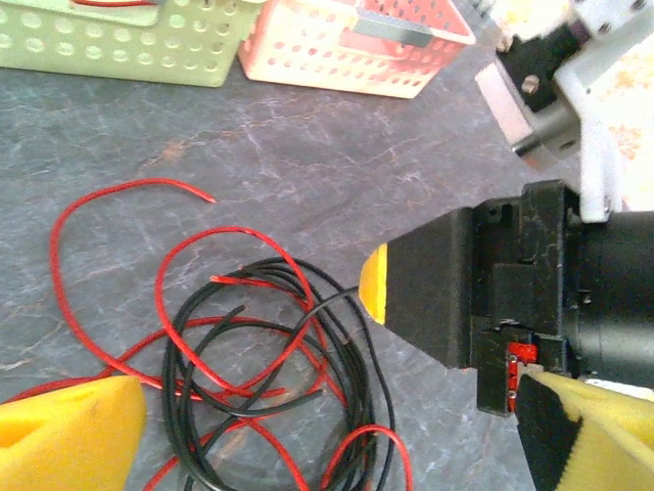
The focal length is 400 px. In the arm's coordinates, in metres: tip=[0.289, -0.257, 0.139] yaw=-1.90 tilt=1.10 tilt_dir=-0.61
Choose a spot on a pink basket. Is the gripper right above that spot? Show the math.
Pink basket: at (369, 46)
Where the gripper would land: (207, 449)
Gap right in the picture ≈ 0.072 m
Gap up in the picture ≈ 0.292 m
Picture right, in the arm's axes = (cos(yaw), sin(yaw)) = (cos(-1.90), sin(-1.90)) = (-0.323, -0.946)
Picture up, in the arm's axes = (-sin(yaw), cos(yaw)) = (0.946, -0.323)
Move = gap right × picture right + gap up × picture up = 0.072 × (-0.323, -0.946) + 0.292 × (0.946, -0.323) = (0.253, -0.162) m
Target = tip + move = (0.289, -0.257) + (0.253, -0.162) = (0.542, -0.419) m
Length of the move = √(0.253² + (-0.162)²) = 0.300 m
Lined up (within 0.02 m)? 0.300 ≥ 0.02, so no
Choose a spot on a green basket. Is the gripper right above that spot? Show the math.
Green basket: at (182, 41)
Where the gripper would land: (207, 449)
Gap right in the picture ≈ -0.060 m
Gap up in the picture ≈ 0.227 m
Picture right, in the arm's axes = (cos(yaw), sin(yaw)) = (cos(-1.90), sin(-1.90)) = (-0.323, -0.946)
Picture up, in the arm's axes = (-sin(yaw), cos(yaw)) = (0.946, -0.323)
Move = gap right × picture right + gap up × picture up = -0.060 × (-0.323, -0.946) + 0.227 × (0.946, -0.323) = (0.234, -0.017) m
Target = tip + move = (0.289, -0.257) + (0.234, -0.017) = (0.523, -0.274) m
Length of the move = √(0.234² + (-0.017)²) = 0.235 m
Lined up (within 0.02 m)? 0.235 ≥ 0.02, so no
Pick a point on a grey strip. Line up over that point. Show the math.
Grey strip: at (373, 25)
Where the gripper would land: (207, 449)
Gap right in the picture ≈ 0.061 m
Gap up in the picture ≈ 0.277 m
Picture right, in the arm's axes = (cos(yaw), sin(yaw)) = (cos(-1.90), sin(-1.90)) = (-0.323, -0.946)
Picture up, in the arm's axes = (-sin(yaw), cos(yaw)) = (0.946, -0.323)
Move = gap right × picture right + gap up × picture up = 0.061 × (-0.323, -0.946) + 0.277 × (0.946, -0.323) = (0.242, -0.147) m
Target = tip + move = (0.289, -0.257) + (0.242, -0.147) = (0.531, -0.404) m
Length of the move = √(0.242² + (-0.147)²) = 0.283 m
Lined up before the move (within 0.02 m)? 0.283 ≥ 0.02, so no
